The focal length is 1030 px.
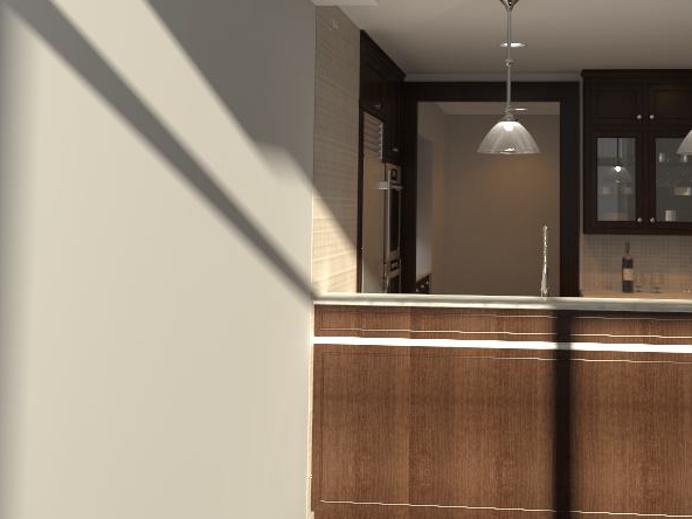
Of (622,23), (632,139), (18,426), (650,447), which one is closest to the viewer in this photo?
(18,426)

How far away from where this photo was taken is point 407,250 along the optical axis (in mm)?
8251

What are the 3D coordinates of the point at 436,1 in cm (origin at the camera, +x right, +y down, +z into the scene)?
(46, -132, 520)

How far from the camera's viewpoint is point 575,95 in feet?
26.1

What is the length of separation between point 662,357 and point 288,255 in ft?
5.85

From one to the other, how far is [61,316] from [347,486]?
114 inches

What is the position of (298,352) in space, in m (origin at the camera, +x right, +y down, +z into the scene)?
(-0.21, 0.41, 4.73)

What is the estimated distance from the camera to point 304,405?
4878 mm

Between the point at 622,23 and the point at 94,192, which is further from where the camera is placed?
the point at 622,23

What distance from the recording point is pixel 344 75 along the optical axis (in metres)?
5.62

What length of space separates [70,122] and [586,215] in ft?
19.2

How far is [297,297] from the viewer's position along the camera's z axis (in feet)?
15.3

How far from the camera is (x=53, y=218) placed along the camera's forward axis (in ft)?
7.57

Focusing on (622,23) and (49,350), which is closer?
(49,350)

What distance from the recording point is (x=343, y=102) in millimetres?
5611

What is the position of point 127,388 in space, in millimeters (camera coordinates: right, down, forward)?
(-559, 327, 2778)

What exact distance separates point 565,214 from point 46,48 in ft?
20.5

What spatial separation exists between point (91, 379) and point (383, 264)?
483 centimetres

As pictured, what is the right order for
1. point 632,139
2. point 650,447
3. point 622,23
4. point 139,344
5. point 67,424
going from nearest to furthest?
1. point 67,424
2. point 139,344
3. point 650,447
4. point 622,23
5. point 632,139

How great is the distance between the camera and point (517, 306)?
483 centimetres

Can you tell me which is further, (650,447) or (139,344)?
(650,447)

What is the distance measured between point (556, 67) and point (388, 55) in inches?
53.1

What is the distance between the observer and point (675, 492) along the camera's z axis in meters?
4.77
